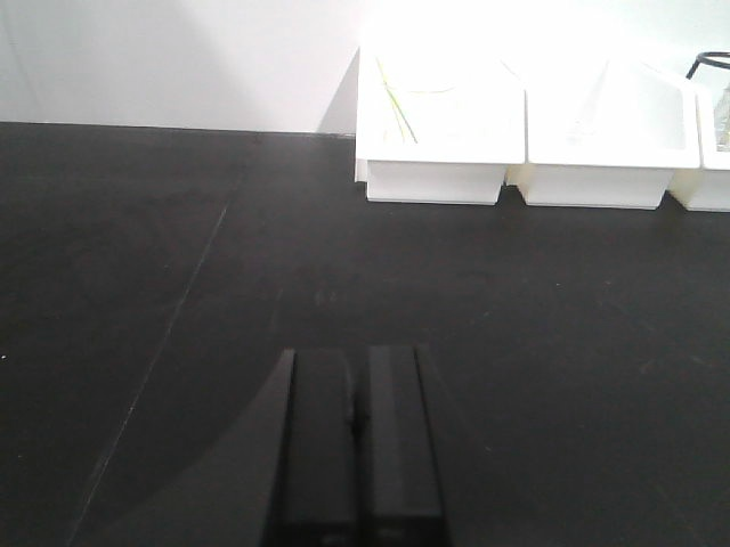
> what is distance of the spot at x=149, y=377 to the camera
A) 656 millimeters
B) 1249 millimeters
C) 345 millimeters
C
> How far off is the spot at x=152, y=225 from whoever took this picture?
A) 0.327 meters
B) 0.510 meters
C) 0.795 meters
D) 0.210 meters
B
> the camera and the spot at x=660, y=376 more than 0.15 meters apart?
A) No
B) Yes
B
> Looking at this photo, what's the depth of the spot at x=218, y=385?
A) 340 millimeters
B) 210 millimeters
A
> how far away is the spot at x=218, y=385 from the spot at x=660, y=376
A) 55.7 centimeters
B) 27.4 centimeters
B
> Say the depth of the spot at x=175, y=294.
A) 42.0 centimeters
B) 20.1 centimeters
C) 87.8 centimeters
A
